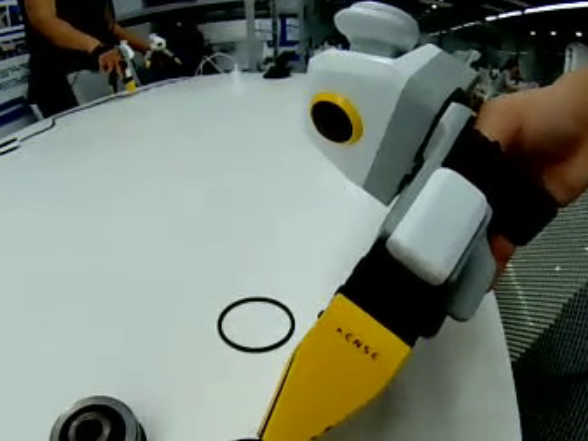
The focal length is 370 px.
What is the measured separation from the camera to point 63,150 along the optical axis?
58.5 cm

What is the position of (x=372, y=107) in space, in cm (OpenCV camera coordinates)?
(3.3, -4.8, 14.8)

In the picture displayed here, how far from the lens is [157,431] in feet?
0.45

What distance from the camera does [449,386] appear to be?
0.17m

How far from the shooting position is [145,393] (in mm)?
155

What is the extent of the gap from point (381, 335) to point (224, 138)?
0.50 m

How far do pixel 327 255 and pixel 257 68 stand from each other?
7.315 ft

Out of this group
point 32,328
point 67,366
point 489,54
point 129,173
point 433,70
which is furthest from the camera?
point 489,54

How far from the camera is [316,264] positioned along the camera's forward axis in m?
0.26

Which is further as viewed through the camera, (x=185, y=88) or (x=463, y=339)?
(x=185, y=88)

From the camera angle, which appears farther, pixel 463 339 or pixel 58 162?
pixel 58 162

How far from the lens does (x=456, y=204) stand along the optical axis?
95 mm

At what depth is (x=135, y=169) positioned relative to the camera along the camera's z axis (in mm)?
443

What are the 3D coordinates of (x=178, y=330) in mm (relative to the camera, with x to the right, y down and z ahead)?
(-65, 61, 196)

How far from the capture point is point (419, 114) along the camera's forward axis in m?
0.14

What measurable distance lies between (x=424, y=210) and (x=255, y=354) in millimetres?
125

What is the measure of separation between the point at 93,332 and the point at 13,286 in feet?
0.36

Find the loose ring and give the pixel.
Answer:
(255,326)
